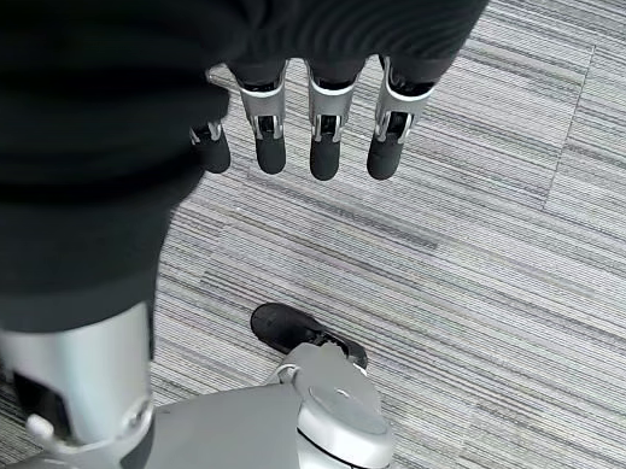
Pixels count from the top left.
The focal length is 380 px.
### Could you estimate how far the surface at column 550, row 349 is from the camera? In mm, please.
550 mm

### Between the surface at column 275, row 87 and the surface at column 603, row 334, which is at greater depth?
the surface at column 603, row 334

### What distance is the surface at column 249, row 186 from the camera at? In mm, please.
624 mm

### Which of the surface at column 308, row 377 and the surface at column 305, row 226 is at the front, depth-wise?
the surface at column 308, row 377

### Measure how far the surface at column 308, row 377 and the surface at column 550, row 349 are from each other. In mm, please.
438 mm

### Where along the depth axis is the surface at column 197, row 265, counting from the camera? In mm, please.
599 mm

